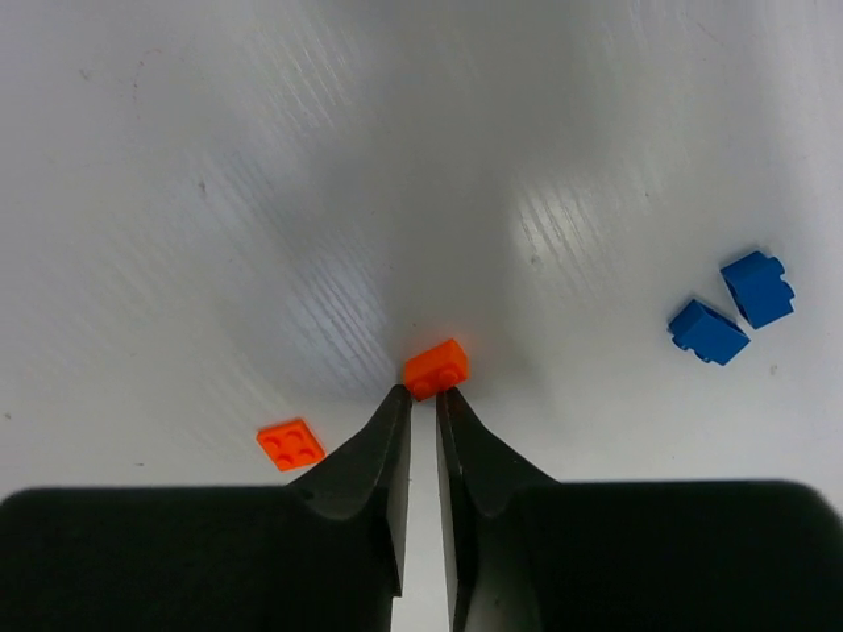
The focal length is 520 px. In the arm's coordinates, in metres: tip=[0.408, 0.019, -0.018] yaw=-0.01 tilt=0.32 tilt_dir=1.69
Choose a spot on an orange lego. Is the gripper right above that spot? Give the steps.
Orange lego: pixel (440, 368)
Spot straight below the gripper: (421, 397)
Error right in the picture ≈ 0.005 m
Error up in the picture ≈ 0.013 m
Picture right, in the arm's axes = (cos(yaw), sin(yaw)) = (cos(-0.01), sin(-0.01)) = (1.000, -0.010)
Picture up, in the arm's axes = (-sin(yaw), cos(yaw)) = (0.010, 1.000)
Move = error right × picture right + error up × picture up = 0.005 × (1.000, -0.010) + 0.013 × (0.010, 1.000) = (0.005, 0.013) m
New position = tip + move = (0.408, 0.019) + (0.005, 0.013) = (0.413, 0.032) m
Length of the move = √(0.005² + 0.013²) = 0.014 m
Lined up (within 0.02 m)? 0.014 < 0.02, so yes
